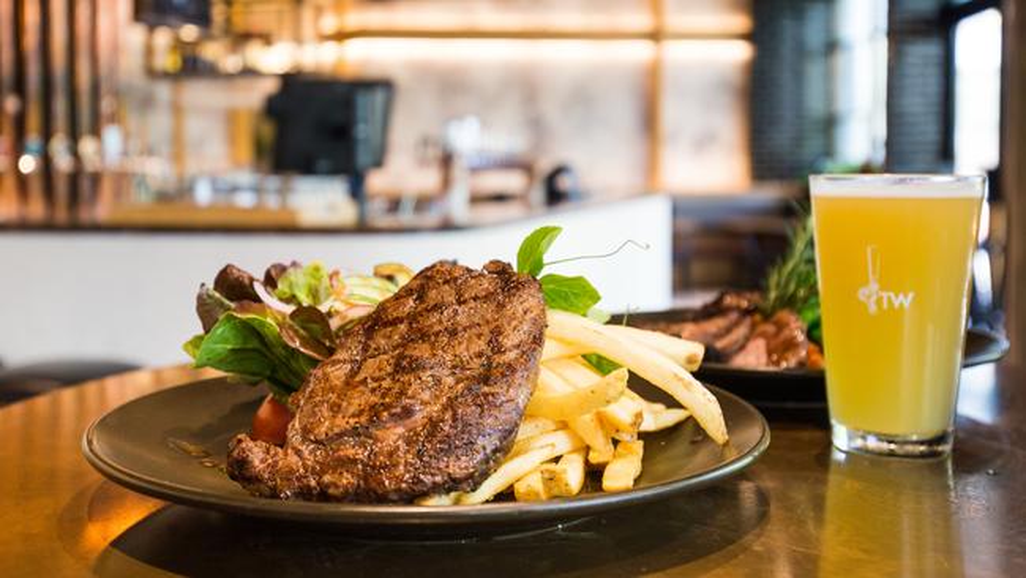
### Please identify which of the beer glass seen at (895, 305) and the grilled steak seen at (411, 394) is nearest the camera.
The grilled steak

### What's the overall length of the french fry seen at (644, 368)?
8.8 cm

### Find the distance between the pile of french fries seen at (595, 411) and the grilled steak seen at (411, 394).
8.4 cm

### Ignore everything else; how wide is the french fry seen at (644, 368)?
1.2 cm

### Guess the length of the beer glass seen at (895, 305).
12.9 cm

